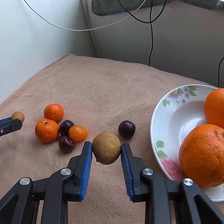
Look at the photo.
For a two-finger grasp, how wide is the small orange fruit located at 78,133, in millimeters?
29 mm
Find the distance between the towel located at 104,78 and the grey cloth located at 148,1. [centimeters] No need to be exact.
27 cm
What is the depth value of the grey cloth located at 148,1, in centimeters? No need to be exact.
28 cm
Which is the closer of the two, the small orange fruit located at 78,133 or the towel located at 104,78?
The small orange fruit
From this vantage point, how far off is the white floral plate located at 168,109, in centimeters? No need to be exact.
18 cm
